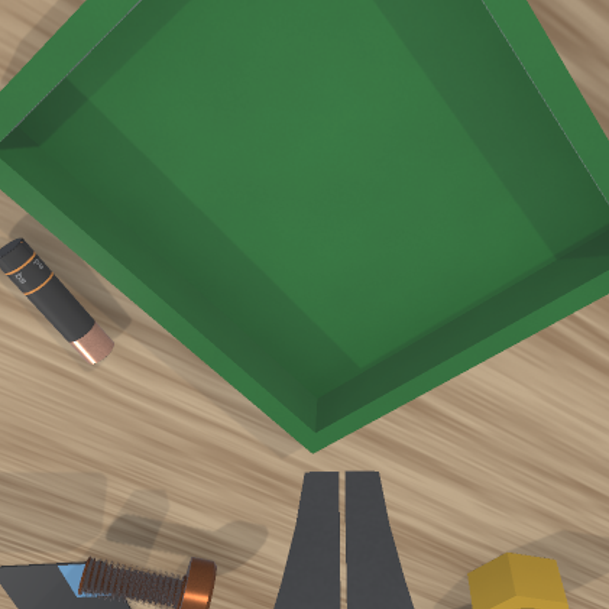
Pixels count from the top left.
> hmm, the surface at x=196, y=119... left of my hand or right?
Left
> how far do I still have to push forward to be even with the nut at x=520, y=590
8.1 cm
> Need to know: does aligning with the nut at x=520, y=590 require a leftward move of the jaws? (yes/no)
No
